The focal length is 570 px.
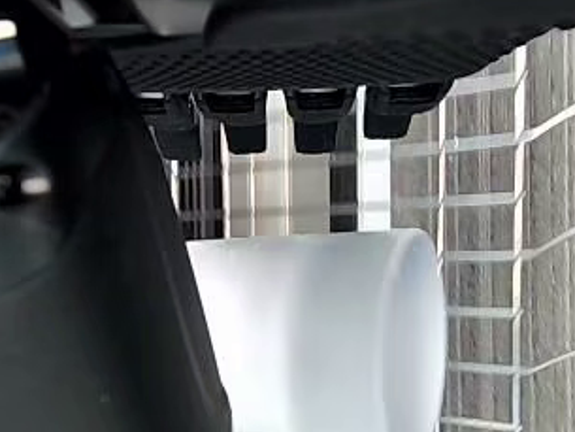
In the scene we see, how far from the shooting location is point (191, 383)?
0.208ft

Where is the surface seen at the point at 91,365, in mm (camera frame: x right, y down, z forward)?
(-18, 14, 51)

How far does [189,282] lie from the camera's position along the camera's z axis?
0.224 ft

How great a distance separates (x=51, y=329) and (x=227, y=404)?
0.123 feet

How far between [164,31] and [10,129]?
0.061ft

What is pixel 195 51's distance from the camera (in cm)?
6.5

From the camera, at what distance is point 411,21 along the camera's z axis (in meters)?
0.059

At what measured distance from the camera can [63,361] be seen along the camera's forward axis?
50mm

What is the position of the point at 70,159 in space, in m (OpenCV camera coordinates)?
(-0.019, -0.005, 0.049)

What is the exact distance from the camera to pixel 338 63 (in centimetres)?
7.7

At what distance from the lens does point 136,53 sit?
0.209ft

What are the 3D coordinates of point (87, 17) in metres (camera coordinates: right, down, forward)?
(-0.019, -0.018, 0.054)

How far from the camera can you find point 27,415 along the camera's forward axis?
0.051m

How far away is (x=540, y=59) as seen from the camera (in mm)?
231
